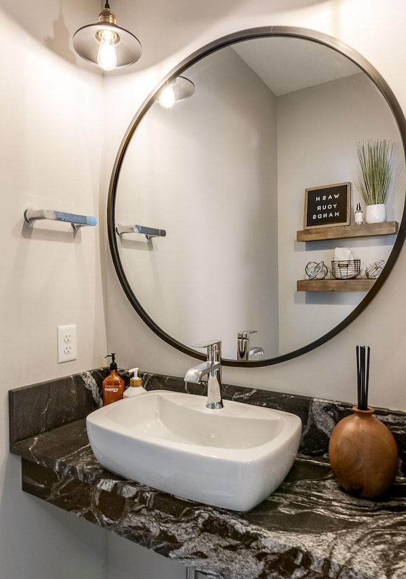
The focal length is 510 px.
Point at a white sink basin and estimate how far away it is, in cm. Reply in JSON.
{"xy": [196, 447], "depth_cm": 105.9}
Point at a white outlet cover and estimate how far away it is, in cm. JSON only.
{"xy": [66, 343], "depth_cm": 157.2}
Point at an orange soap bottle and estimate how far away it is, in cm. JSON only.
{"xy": [112, 384], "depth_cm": 160.1}
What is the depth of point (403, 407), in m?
1.215
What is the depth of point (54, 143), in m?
1.538
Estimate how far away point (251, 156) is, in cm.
141.4
